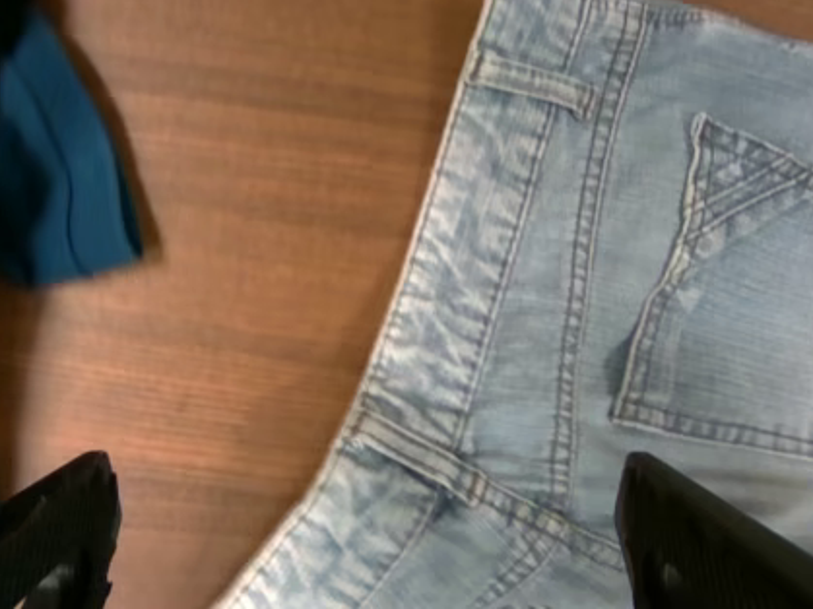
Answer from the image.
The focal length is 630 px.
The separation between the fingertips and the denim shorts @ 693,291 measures 22.4 cm.
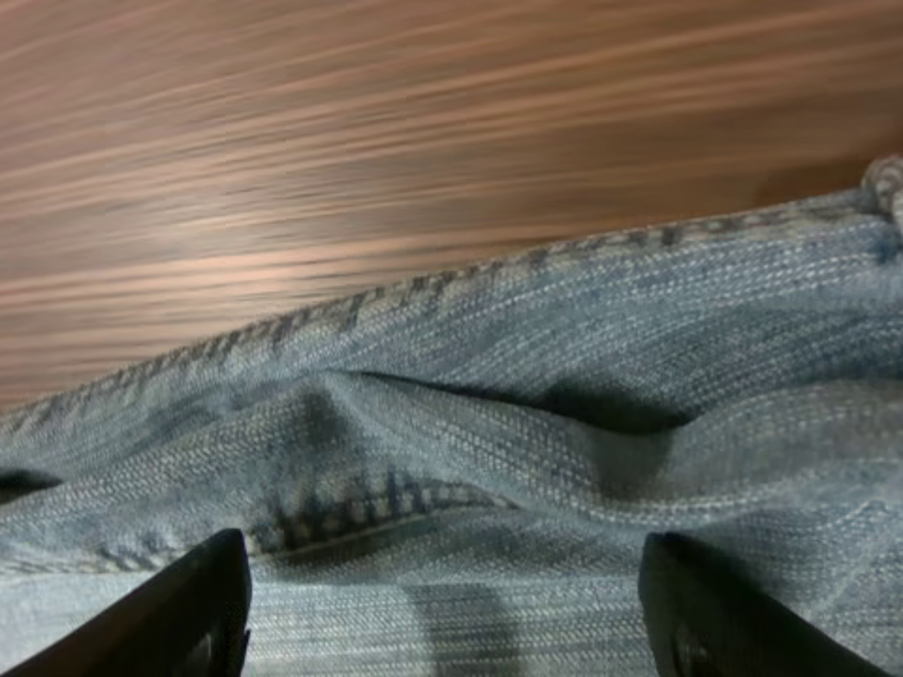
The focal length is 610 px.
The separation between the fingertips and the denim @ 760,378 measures 5.2 cm.
